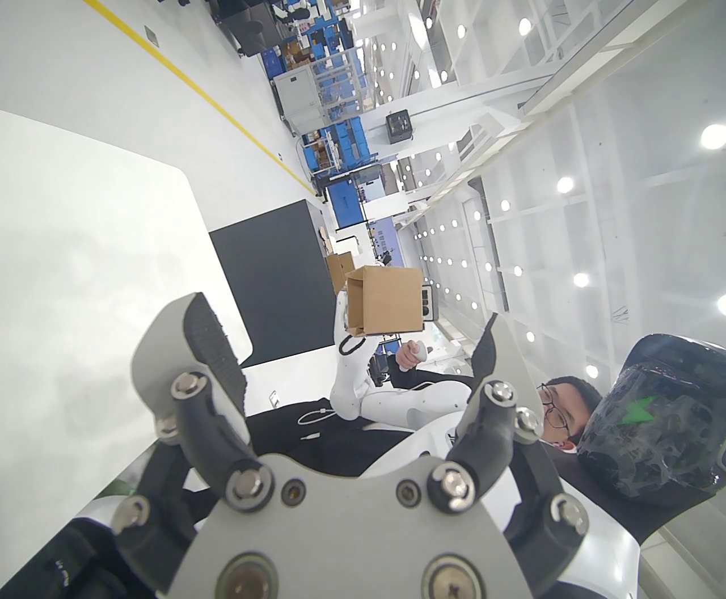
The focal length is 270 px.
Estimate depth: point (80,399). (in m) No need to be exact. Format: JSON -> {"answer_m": 0.4}
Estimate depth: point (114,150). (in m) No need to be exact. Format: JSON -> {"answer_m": 0.6}
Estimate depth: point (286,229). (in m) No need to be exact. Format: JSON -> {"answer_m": 1.3}
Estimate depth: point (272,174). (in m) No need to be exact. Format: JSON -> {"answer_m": 3.8}
